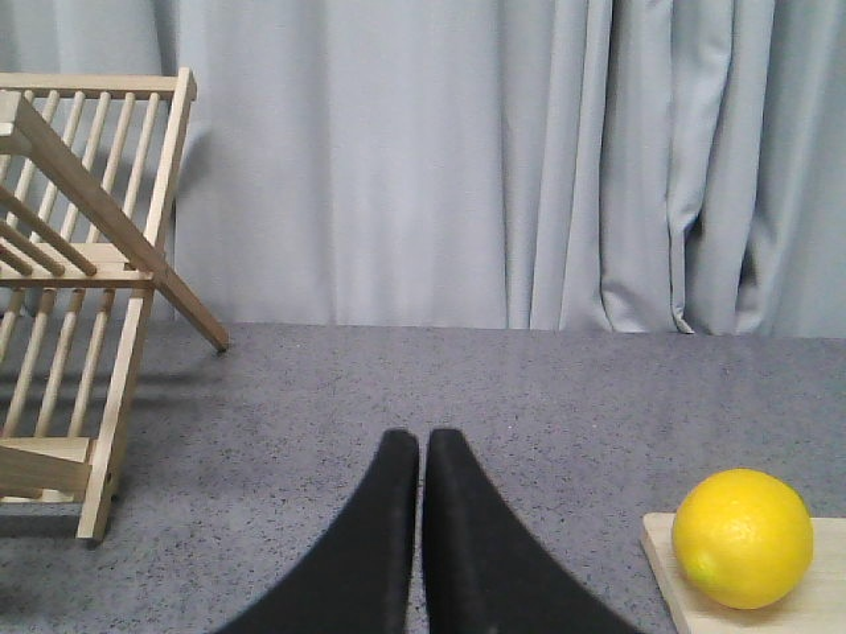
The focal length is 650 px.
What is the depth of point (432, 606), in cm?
10.0
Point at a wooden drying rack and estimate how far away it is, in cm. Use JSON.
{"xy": [45, 234], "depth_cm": 40.8}
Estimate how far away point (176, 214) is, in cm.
68.4
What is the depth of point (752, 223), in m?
0.70
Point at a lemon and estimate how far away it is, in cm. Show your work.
Position in the image: (742, 527)
Edge pixels: (705, 594), (781, 481)
Size in pixels = √((781 − 705)² + (594 − 481)²) = 136 px
Physical size ≈ 7.5 cm
Distance = focal length × physical size / size in pixels = 650 × 7.5 / 136 = 35.8 cm
